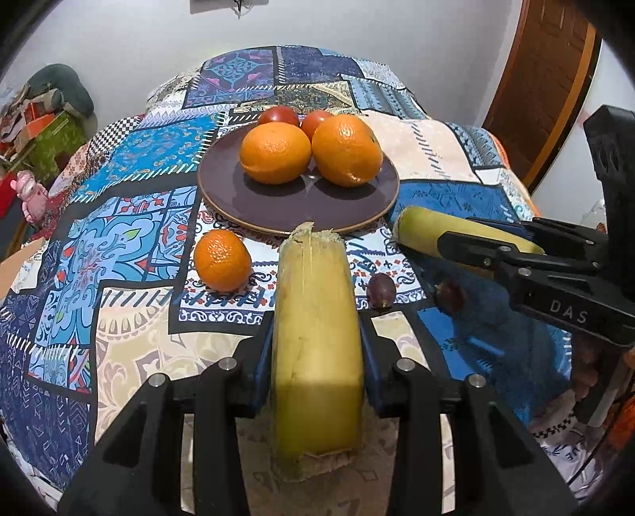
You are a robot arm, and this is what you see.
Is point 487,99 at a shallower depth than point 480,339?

No.

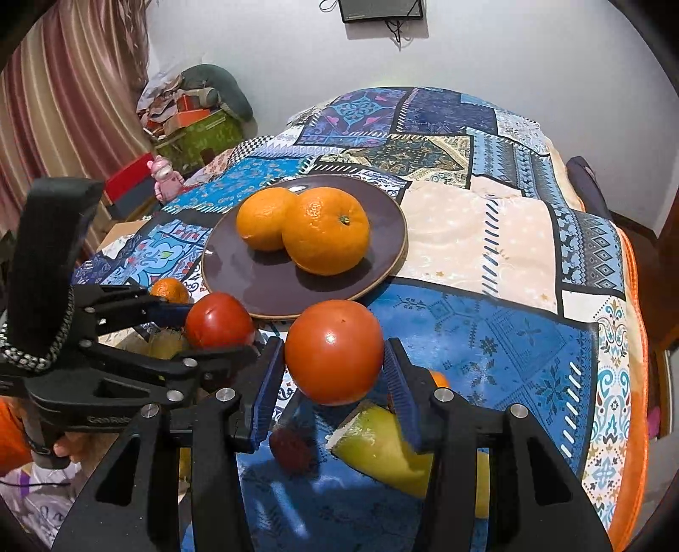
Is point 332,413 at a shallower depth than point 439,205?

Yes.

